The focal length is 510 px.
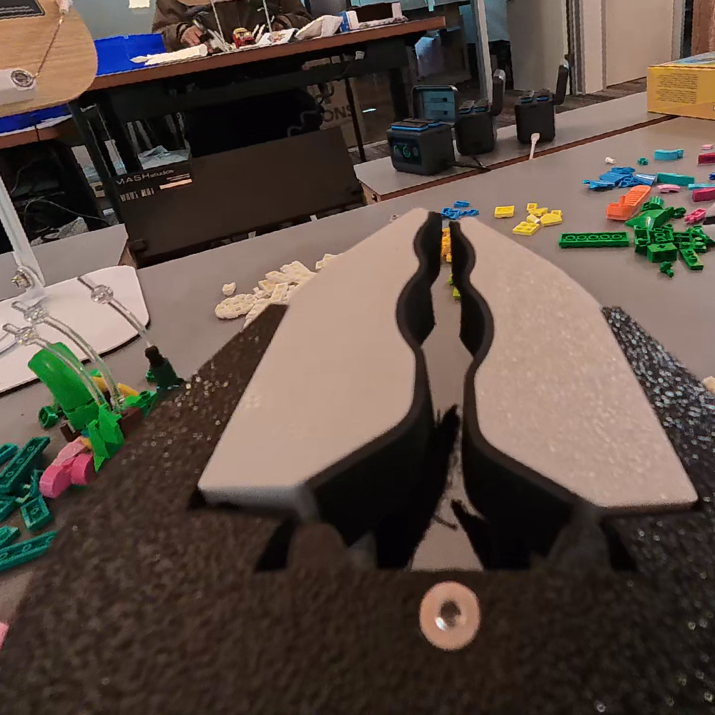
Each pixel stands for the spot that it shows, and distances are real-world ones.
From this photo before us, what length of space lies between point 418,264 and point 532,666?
71 millimetres

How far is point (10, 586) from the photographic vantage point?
234 millimetres

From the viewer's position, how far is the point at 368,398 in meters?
0.08

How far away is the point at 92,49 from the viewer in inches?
16.03

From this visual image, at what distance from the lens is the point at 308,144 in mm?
585

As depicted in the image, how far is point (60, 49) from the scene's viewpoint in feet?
1.28

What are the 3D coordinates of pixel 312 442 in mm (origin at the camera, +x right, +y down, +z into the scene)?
(-5, 10, 76)

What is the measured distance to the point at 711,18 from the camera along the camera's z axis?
8.454 feet

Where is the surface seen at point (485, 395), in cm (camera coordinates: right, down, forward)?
(2.0, 0.5, 7.8)

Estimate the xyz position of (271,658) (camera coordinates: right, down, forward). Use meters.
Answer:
(-0.007, 0.026, 0.054)

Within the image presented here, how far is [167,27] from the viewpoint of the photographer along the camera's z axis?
189.6 centimetres

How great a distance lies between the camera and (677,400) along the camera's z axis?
7.2cm

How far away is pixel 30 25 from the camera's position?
37.9cm
